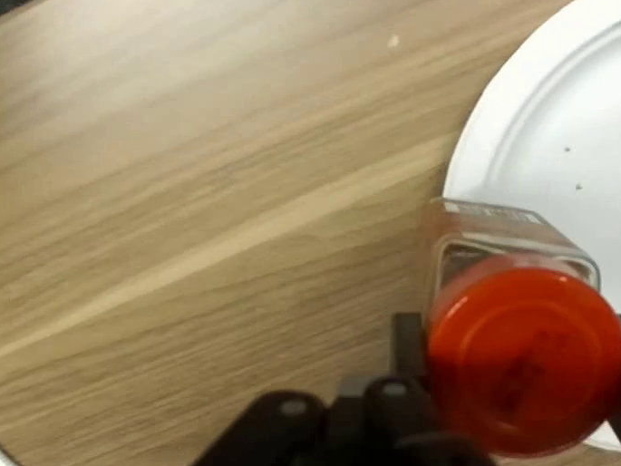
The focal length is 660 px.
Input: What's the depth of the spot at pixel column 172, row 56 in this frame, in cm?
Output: 29.3 cm
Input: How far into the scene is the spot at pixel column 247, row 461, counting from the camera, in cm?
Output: 10.3 cm
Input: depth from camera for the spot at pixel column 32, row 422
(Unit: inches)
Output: 13.6 in
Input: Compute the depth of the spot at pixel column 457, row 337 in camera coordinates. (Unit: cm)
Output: 13.7 cm
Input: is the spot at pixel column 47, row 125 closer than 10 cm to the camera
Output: no
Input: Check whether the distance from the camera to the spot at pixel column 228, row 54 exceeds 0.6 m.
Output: no
